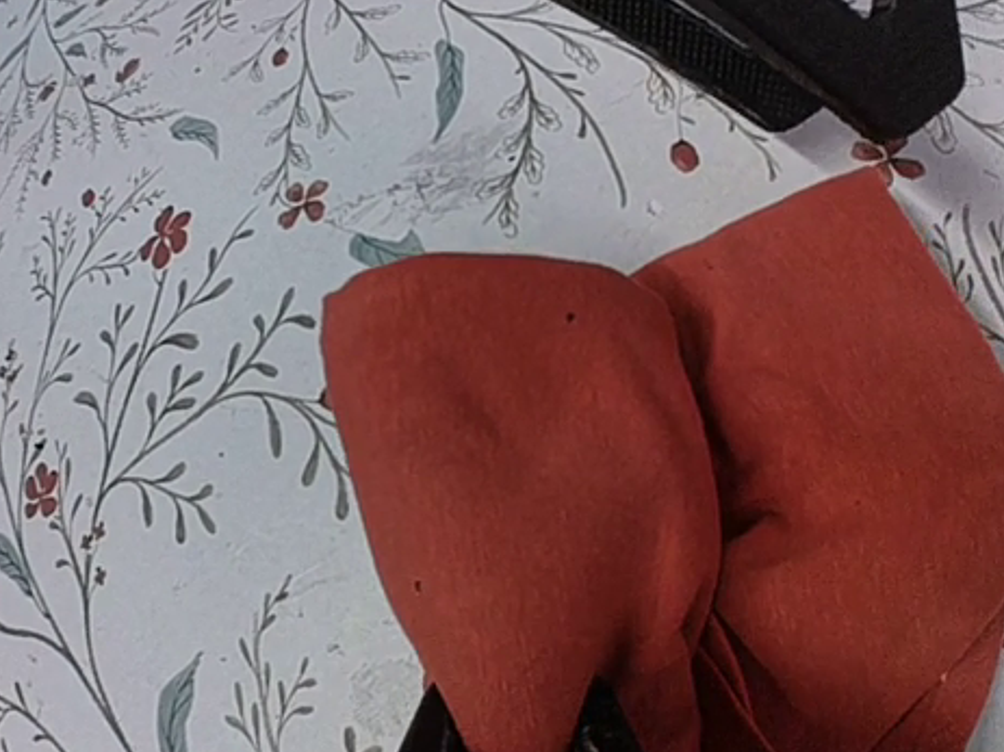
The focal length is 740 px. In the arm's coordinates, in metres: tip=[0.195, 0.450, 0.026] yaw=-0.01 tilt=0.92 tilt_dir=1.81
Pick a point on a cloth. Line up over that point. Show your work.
Cloth: at (734, 484)
Going straight down, the gripper lands at: (518, 710)
Gap right in the picture ≈ 0.032 m
Gap up in the picture ≈ 0.032 m
Picture right, in the arm's axes = (cos(yaw), sin(yaw)) = (cos(-0.01), sin(-0.01)) = (1.000, -0.010)
Picture up, in the arm's axes = (-sin(yaw), cos(yaw)) = (0.010, 1.000)
Move = gap right × picture right + gap up × picture up = 0.032 × (1.000, -0.010) + 0.032 × (0.010, 1.000) = (0.032, 0.032) m
Target = tip + move = (0.195, 0.450) + (0.032, 0.032) = (0.227, 0.482) m
Length of the move = √(0.032² + 0.032²) = 0.045 m
Already lined up (within 0.02 m)? 0.045 ≥ 0.02, so no
